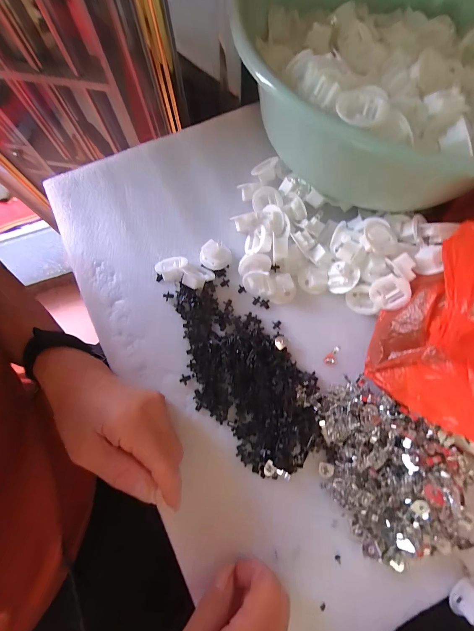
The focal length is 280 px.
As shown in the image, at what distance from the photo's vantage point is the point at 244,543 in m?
0.24

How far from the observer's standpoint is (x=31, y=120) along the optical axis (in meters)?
0.45

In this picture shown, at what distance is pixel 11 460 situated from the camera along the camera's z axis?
1.036 ft

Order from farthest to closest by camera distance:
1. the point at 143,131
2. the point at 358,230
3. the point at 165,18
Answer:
1. the point at 143,131
2. the point at 165,18
3. the point at 358,230

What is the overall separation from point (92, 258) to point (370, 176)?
28.4cm

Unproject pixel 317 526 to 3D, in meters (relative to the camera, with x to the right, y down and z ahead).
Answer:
(0.068, 0.179, 0.239)

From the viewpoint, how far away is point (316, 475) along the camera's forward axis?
247 millimetres

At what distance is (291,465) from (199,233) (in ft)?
0.85

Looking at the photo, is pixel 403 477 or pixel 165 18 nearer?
pixel 403 477

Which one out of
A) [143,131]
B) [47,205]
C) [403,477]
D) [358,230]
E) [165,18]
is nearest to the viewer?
[403,477]

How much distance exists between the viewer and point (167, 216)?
0.33 meters

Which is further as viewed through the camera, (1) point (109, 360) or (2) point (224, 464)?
(1) point (109, 360)

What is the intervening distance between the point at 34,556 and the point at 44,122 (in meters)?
0.60

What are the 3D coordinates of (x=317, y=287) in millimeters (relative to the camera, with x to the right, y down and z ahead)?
(83, -29, 290)

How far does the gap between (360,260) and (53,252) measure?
43.74 inches

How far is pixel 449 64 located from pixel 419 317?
209mm

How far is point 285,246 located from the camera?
0.921 feet

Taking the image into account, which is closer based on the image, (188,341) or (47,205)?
(188,341)

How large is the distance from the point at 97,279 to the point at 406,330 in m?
0.30

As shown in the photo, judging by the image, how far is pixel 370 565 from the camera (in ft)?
0.75

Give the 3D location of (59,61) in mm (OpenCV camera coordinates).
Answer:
(-232, -332, 367)

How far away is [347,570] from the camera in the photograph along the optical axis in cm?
22.9

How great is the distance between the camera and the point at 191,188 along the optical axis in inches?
13.03
